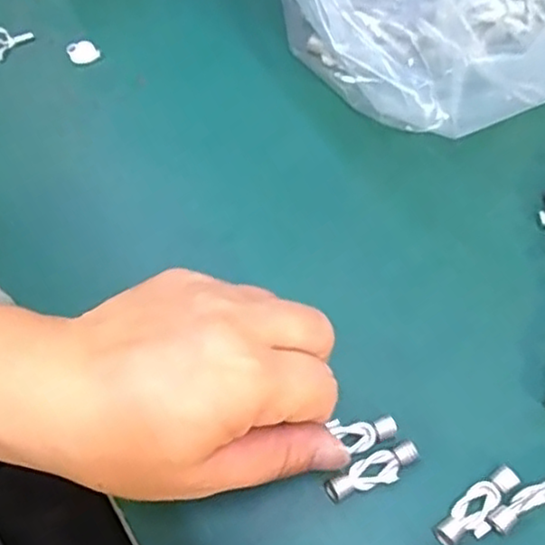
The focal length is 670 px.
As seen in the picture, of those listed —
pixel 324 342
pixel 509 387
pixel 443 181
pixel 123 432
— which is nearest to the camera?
pixel 123 432

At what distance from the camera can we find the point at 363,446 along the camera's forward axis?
0.854ft

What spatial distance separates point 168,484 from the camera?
0.215 metres

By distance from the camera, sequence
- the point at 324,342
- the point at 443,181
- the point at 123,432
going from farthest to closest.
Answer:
1. the point at 443,181
2. the point at 324,342
3. the point at 123,432

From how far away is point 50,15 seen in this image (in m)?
0.357

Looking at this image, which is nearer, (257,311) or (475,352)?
(257,311)

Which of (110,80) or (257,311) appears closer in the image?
(257,311)

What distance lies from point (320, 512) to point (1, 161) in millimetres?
220

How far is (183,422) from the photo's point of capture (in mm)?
203

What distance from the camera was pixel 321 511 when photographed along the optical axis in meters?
0.254

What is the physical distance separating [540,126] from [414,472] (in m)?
0.178

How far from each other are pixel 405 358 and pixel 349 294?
3.7 cm

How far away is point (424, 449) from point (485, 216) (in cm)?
11.1

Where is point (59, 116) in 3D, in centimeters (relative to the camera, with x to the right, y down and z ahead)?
(-10.6, -7.8, 33.0)

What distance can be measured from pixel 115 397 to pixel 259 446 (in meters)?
0.055

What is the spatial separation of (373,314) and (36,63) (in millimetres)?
217

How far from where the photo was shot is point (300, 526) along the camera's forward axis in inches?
9.93

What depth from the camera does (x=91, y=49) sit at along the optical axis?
0.348 m

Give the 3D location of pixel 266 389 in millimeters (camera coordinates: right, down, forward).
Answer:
(-2, 37, 206)

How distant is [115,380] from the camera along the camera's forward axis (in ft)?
0.675

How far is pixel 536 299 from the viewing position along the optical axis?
11.44 inches

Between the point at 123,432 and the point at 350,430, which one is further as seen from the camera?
the point at 350,430

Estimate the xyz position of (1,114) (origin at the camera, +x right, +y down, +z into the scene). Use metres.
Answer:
(-0.137, -0.080, 0.335)
